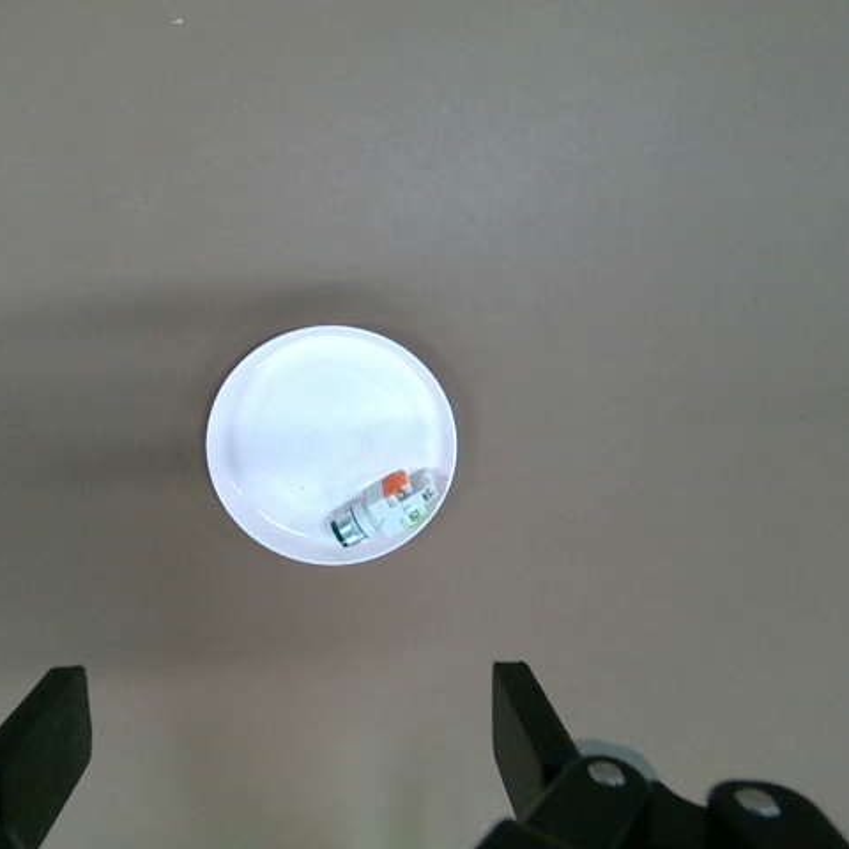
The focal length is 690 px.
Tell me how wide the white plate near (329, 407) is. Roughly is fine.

about 18 centimetres

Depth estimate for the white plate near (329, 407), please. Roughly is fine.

about 51 centimetres

